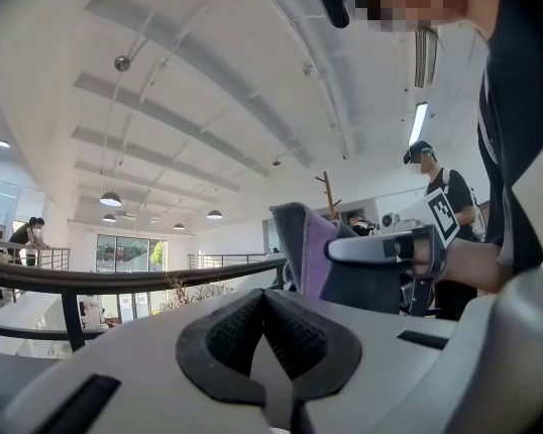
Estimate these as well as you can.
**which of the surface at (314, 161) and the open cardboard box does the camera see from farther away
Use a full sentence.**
I don't see the open cardboard box anywhere in the frame.

**Please estimate how far the surface at (329, 245) lies from the cloth near (303, 246). Use a full sentence.**
Between the surface at (329, 245) and the cloth near (303, 246), the distance is 0.03 m.

**I'm checking: the surface at (209, 109) further than 1 m from the camera?**
Yes.

